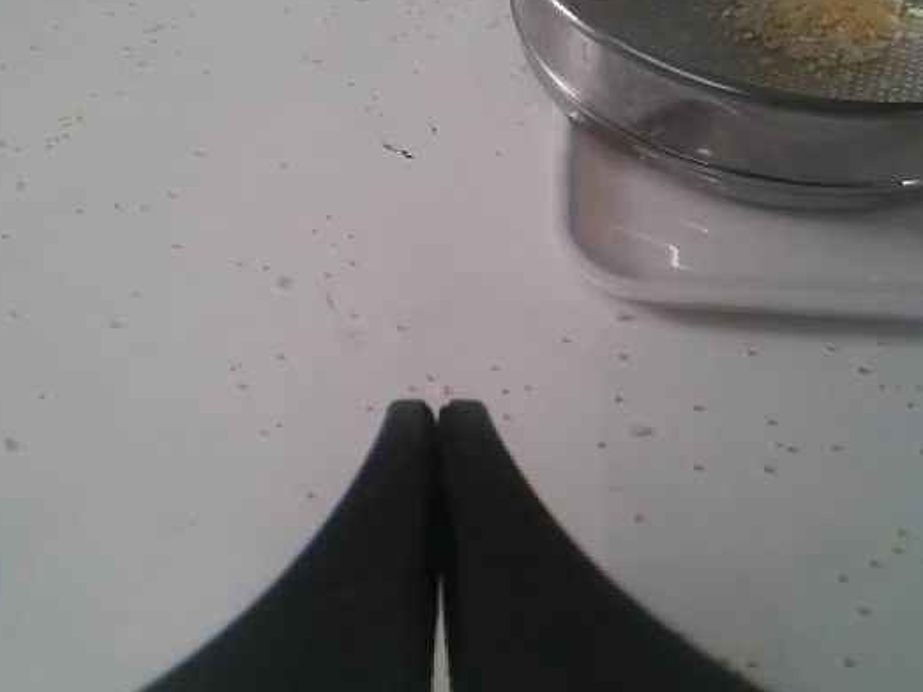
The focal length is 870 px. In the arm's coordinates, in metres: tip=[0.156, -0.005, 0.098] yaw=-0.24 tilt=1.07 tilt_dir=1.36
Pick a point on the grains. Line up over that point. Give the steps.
Grains: pixel (823, 16)
Going straight down, the gripper lands at: (452, 682)
Offset right in the image ≈ 0.132 m
Offset up in the image ≈ 0.201 m
Image right, in the arm's axes = (cos(yaw), sin(yaw)) = (cos(-0.24), sin(-0.24)) = (0.971, -0.238)
Image up, in the arm's axes = (-sin(yaw), cos(yaw)) = (0.238, 0.971)
Move = offset right · image right + offset up · image up = 0.132 · (0.971, -0.238) + 0.201 · (0.238, 0.971) = (0.176, 0.164) m
Target = tip + move = (0.156, -0.005) + (0.176, 0.164) = (0.332, 0.159) m
Distance to move = √(0.176² + 0.164²) = 0.241 m
Lined up before the move (within 0.02 m)? 0.241 ≥ 0.02, so no
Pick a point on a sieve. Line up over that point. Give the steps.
Sieve: pixel (690, 113)
Going straight down, the gripper lands at: (452, 682)
Offset right in the image ≈ 0.074 m
Offset up in the image ≈ 0.140 m
Image right, in the arm's axes = (cos(yaw), sin(yaw)) = (cos(-0.24), sin(-0.24)) = (0.971, -0.238)
Image up, in the arm's axes = (-sin(yaw), cos(yaw)) = (0.238, 0.971)
Move = offset right · image right + offset up · image up = 0.074 · (0.971, -0.238) + 0.140 · (0.238, 0.971) = (0.105, 0.118) m
Target = tip + move = (0.156, -0.005) + (0.105, 0.118) = (0.261, 0.113) m
Distance to move = √(0.105² + 0.118²) = 0.158 m
Lined up before the move (within 0.02 m)? 0.158 ≥ 0.02, so no
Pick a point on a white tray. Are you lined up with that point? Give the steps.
White tray: pixel (743, 270)
Going straight down, the gripper lands at: (452, 682)
Offset right in the image ≈ 0.093 m
Offset up in the image ≈ 0.115 m
Image right, in the arm's axes = (cos(yaw), sin(yaw)) = (cos(-0.24), sin(-0.24)) = (0.971, -0.238)
Image up, in the arm's axes = (-sin(yaw), cos(yaw)) = (0.238, 0.971)
Move = offset right · image right + offset up · image up = 0.093 · (0.971, -0.238) + 0.115 · (0.238, 0.971) = (0.118, 0.090) m
Target = tip + move = (0.156, -0.005) + (0.118, 0.090) = (0.274, 0.085) m
Distance to move = √(0.118² + 0.090²) = 0.148 m
Lined up (within 0.02 m)? 0.148 ≥ 0.02, so no
